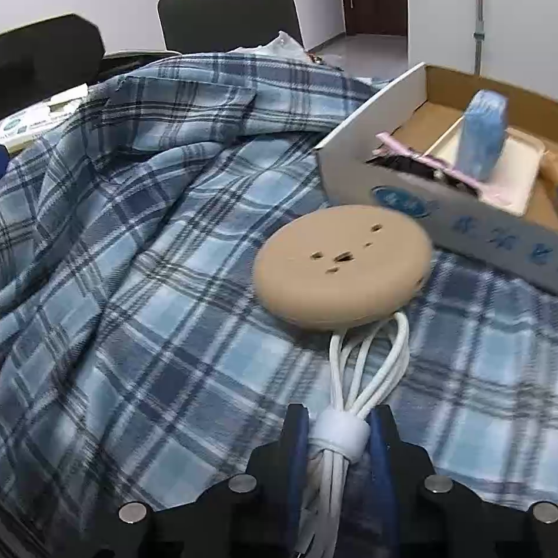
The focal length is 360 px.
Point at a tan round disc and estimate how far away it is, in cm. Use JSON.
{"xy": [339, 267], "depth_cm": 14.1}
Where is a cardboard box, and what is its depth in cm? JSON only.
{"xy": [525, 251], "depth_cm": 14.9}
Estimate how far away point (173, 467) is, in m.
0.127
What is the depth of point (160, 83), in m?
0.199
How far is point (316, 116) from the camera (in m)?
0.237
